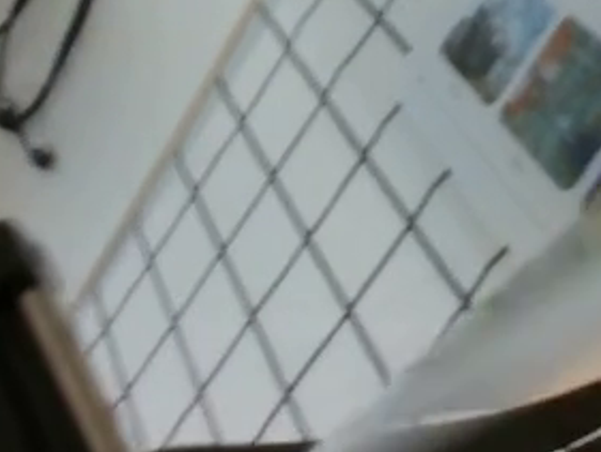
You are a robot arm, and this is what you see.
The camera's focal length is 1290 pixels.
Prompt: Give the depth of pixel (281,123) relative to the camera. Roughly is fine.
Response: 21 inches

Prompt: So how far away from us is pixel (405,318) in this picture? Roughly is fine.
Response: 17 inches

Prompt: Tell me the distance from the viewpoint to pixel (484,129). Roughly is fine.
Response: 16 inches

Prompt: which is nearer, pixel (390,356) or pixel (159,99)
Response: pixel (390,356)

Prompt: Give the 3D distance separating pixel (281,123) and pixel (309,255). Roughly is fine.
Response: 3 inches

